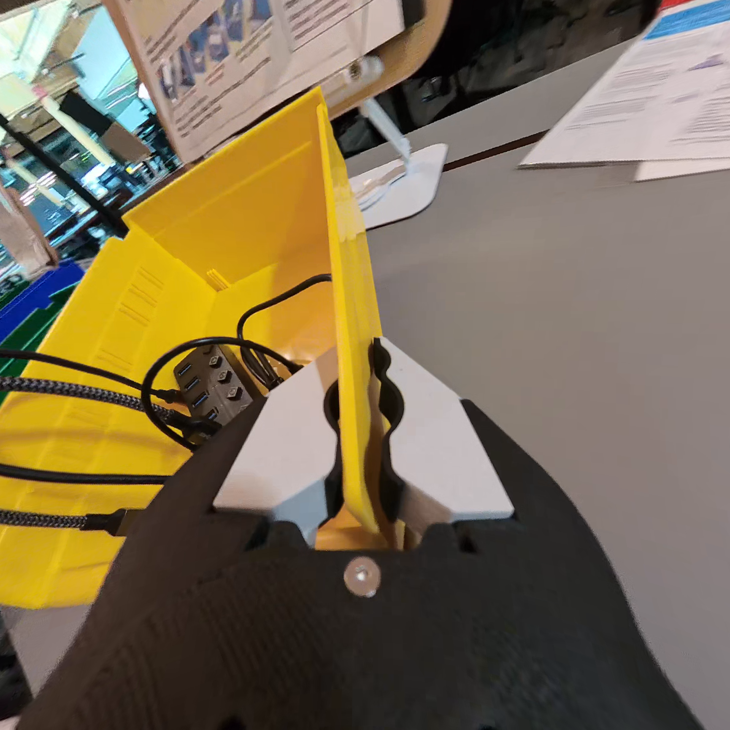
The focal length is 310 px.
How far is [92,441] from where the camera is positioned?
0.20 meters

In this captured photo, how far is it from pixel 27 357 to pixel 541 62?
3.28m

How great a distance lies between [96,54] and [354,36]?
7632 mm

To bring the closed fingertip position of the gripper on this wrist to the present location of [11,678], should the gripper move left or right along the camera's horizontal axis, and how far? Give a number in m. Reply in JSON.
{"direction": "left", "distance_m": 0.306}

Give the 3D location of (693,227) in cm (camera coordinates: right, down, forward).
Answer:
(20.7, -8.7, 19.3)

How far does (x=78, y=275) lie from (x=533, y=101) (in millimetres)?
1063

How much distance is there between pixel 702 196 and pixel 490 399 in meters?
0.20

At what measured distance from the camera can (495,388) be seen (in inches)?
7.56

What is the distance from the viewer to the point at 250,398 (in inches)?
7.69

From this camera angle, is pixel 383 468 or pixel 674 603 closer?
pixel 383 468

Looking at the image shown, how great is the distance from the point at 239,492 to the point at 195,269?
1.025 feet

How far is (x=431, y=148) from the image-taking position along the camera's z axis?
43.0 cm

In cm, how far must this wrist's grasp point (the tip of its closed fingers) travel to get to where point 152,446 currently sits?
19.3

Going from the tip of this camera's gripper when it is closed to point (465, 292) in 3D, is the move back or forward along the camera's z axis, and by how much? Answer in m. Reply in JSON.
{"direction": "forward", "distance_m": 0.097}

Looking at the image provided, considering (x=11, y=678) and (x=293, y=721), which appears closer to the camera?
(x=293, y=721)

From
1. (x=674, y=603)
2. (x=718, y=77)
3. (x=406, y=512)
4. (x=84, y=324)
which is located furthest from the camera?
(x=718, y=77)

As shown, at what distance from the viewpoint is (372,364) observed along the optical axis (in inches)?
5.41

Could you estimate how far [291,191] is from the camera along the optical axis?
0.861 feet

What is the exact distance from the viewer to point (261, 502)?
0.07m

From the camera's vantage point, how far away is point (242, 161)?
242mm

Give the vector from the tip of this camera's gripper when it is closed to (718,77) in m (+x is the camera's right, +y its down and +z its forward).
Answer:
(0.295, -0.225, 0.103)

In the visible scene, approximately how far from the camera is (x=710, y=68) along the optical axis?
0.872ft

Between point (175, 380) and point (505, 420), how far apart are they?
25.6cm

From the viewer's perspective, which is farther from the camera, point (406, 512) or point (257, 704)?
point (406, 512)

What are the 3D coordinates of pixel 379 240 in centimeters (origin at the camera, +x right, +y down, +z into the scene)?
(1.7, -14.6, 36.0)

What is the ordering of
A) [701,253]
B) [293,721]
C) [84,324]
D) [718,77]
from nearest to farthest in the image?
1. [293,721]
2. [701,253]
3. [84,324]
4. [718,77]

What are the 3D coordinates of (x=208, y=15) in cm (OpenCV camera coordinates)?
(-14.0, -31.4, 27.6)
